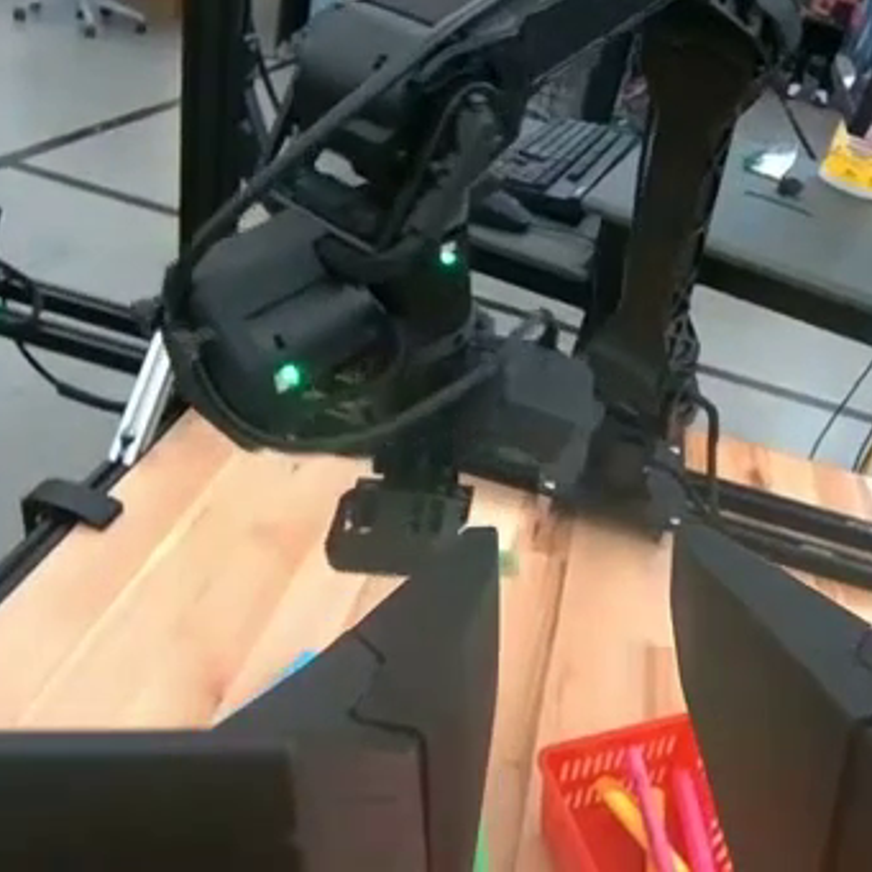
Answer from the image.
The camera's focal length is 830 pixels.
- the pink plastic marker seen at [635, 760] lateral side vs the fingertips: right
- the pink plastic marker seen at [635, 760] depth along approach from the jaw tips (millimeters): 263
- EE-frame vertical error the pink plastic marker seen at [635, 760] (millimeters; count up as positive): -280
